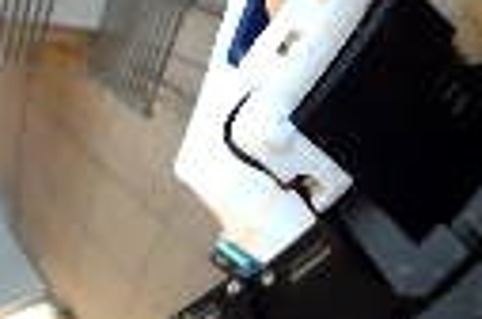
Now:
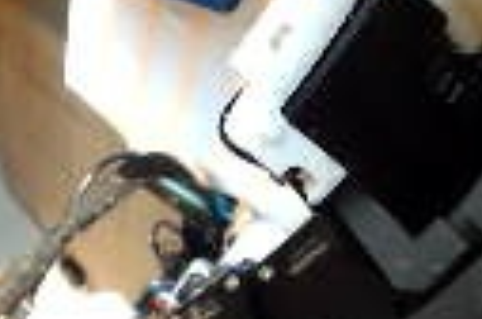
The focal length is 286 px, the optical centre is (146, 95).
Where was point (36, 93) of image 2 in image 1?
[63, 140]
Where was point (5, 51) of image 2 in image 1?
[36, 92]
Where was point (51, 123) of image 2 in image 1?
[74, 173]
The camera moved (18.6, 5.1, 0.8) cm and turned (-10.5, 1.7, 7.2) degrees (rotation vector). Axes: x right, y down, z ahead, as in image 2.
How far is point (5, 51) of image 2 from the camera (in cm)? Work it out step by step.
Same point in image 1: (36, 92)
Lens distortion: too large to triangulate
Depth ≈ 244.8 cm
